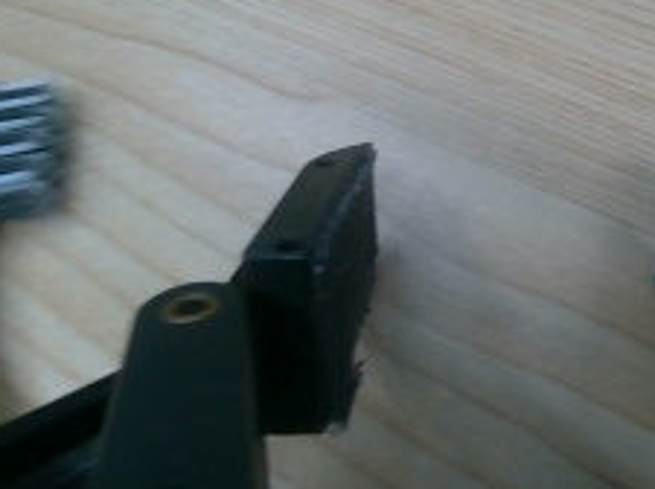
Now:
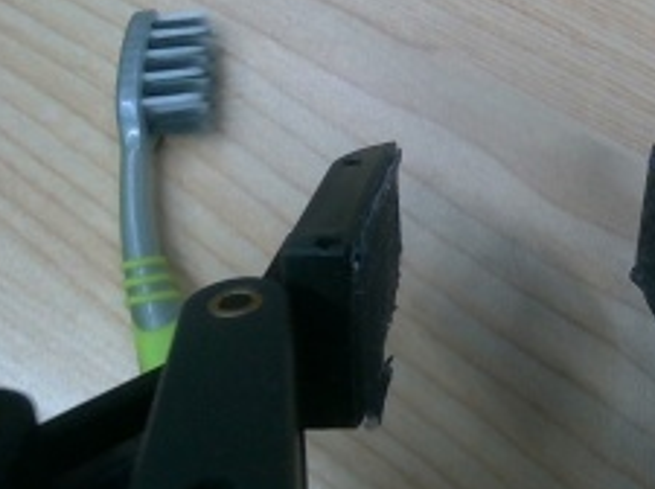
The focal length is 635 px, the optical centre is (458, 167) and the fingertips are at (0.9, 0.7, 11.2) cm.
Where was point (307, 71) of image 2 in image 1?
[174, 136]
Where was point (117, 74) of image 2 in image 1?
out of view
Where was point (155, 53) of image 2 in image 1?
out of view
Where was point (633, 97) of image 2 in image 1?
[544, 133]
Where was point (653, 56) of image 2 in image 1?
[567, 86]
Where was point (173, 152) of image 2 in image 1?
[10, 242]
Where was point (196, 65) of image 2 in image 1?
[31, 139]
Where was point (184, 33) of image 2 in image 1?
[21, 104]
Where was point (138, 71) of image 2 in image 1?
out of view
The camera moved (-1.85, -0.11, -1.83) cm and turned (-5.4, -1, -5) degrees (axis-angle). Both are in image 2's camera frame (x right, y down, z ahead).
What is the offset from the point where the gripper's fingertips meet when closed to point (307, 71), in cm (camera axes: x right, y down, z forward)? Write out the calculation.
Same point in image 1: (174, 136)
Lens distortion: small
With the camera's turn undone = (174, 136) rotated by (5.4, 1, 5) degrees = (191, 52)
Parallax in x = 191 - 307 = -116 px
Pixels from centre = 191 - 458 = -267 px
Depth = (focal length * move right - pixels from centre * move ahead) / parallax = (635 * (-1.85) - (-267) * (-1.83)) / (-116) = (-1174.75 - 488.61) / (-116) = -1663.36 / (-116) = 14.3 cm
Right of the camera = (x - centre x) * depth / focal length = (307 - 458) * 14.3 / 635 = -3.4 cm
Down from the camera = (y - centre y) * depth / focal length = (71 - 167) * 14.3 / 635 = -2.2 cm
Offset = (right, down, depth) - fingertips = (-3.4, -2.2, 14.3) - (0.9, 0.7, 11.2) = (-4.3, -2.9, 3.1) cm
Would the fingertips close on that exact spot? no
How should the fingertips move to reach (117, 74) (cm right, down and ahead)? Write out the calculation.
Same point in image 1: out of view, so can't triangulate
Estimated depth ≈ 12.6 cm
Right of the camera = (x - centre x) * depth / focal length = (117 - 458) * 12.6 / 635 = -6.8 cm
Down from the camera = (y - centre y) * depth / focal length = (74 - 167) * 12.6 / 635 = -1.8 cm
Offset = (right, down, depth) - fingertips = (-6.8, -1.8, 12.6) - (0.9, 0.7, 11.2) = (-7.7, -2.5, 1.4) cm
Would the fingertips close on that exact spot? no
